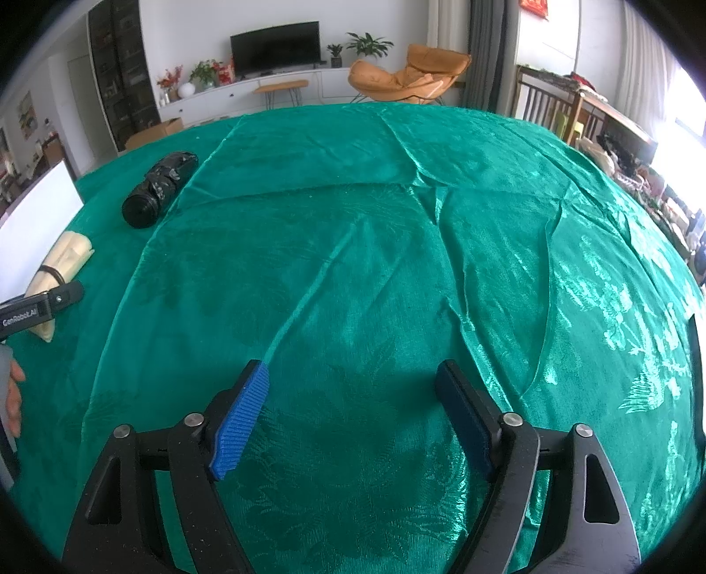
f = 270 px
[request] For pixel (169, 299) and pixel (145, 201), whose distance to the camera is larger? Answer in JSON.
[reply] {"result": "pixel (145, 201)"}
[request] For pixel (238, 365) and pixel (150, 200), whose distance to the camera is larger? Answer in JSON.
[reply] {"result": "pixel (150, 200)"}
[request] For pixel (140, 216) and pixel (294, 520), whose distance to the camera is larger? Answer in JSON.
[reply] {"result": "pixel (140, 216)"}
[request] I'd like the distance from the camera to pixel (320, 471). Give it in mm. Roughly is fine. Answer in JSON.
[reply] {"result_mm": 90}
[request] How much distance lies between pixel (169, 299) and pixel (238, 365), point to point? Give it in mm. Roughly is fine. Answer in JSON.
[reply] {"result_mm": 72}
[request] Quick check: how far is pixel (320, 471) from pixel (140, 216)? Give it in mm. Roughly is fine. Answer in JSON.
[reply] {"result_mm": 254}
